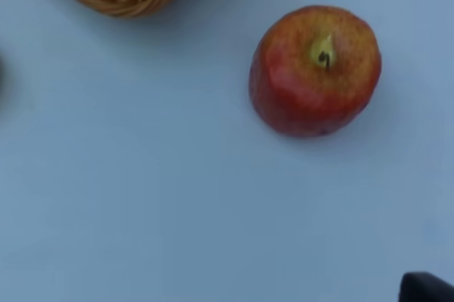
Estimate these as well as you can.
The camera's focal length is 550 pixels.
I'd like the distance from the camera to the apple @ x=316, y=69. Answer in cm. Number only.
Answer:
31.0
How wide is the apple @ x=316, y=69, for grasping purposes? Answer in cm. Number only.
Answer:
7.0
